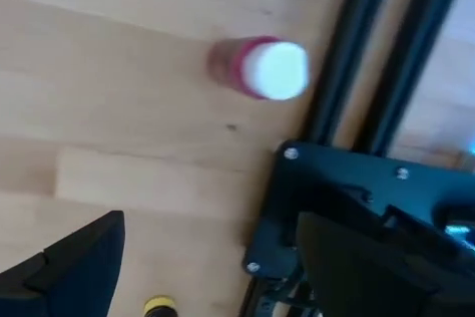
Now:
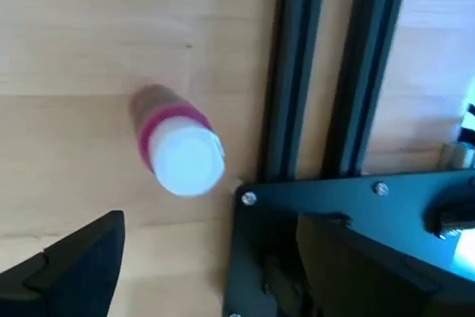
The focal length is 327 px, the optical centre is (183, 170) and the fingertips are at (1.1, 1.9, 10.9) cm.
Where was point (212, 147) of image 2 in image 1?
[301, 62]
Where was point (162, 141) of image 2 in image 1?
[263, 56]
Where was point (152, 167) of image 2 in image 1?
[246, 82]
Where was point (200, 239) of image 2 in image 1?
[238, 188]
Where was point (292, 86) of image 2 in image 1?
[344, 68]
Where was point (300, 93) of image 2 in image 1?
[349, 75]
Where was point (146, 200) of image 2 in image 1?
[201, 140]
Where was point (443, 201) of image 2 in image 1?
[453, 199]
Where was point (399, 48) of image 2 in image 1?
[440, 58]
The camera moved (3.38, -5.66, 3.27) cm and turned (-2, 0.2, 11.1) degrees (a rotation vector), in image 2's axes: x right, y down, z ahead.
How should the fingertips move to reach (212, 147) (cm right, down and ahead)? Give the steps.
Match in image 1: (301, 62)
Lens distortion: small
Corrected for the turn = (301, 62) rotated by (2, -0.2, -11.1) degrees = (277, 28)
Parallax in y = 28 - 147 = -119 px
Pixels from centre = 28 - 170 = -142 px
Depth = (focal length * move down - pixels from centre * move ahead) / parallax = (327 * (-5.66) - (-142) * 3.27) / (-119) = (-1850.82 - (-464.34)) / (-119) = -1386.48 / (-119) = 11.7 cm
Right of the camera = (x - centre x) * depth / focal length = (212 - 183) * 11.7 / 327 = 1.0 cm
Down from the camera = (y - centre y) * depth / focal length = (147 - 170) * 11.7 / 327 = -0.8 cm
From the fingertips = (right, down, depth) - fingertips = (1.0, -0.8, 11.7) - (1.1, 1.9, 10.9) = (-0.1, -2.7, 0.8) cm
Is that point where the fingertips would close? no
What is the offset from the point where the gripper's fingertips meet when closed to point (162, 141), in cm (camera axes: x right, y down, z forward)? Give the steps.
Match in image 1: (263, 56)
Lens distortion: small
Corrected for the turn = (263, 56) rotated by (2, -0.2, -11.1) degrees = (238, 30)
Parallax in y = 30 - 141 = -111 px
Pixels from centre = 30 - 170 = -140 px
Depth = (focal length * move down - pixels from centre * move ahead) / parallax = (327 * (-5.66) - (-140) * 3.27) / (-111) = (-1850.82 - (-457.8)) / (-111) = -1393.02 / (-111) = 12.5 cm
Right of the camera = (x - centre x) * depth / focal length = (162 - 183) * 12.5 / 327 = -0.8 cm
Down from the camera = (y - centre y) * depth / focal length = (141 - 170) * 12.5 / 327 = -1.1 cm
From the fingertips = (right, down, depth) - fingertips = (-0.8, -1.1, 12.5) - (1.1, 1.9, 10.9) = (-1.9, -3.0, 1.6) cm
Is that point where the fingertips would close? no
